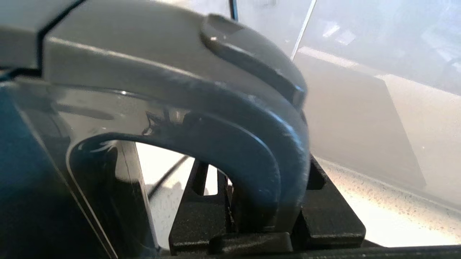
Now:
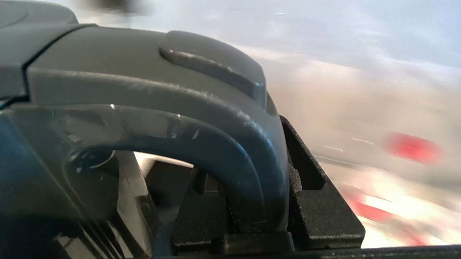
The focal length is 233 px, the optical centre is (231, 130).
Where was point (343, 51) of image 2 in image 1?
out of view
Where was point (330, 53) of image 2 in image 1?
out of view
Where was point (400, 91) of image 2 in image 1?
out of view
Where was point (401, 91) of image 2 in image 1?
out of view
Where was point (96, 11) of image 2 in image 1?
out of view
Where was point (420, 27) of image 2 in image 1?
out of view
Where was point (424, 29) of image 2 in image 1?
out of view
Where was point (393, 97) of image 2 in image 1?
out of view
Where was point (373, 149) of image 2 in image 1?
out of view
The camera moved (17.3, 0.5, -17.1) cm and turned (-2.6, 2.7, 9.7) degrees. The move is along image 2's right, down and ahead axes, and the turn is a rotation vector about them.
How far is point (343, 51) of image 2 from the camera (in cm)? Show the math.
In image 1: out of view, so can't triangulate
Estimated depth ≈ 31.5 cm
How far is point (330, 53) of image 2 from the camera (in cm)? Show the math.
In image 1: out of view, so can't triangulate
Estimated depth ≈ 32.0 cm
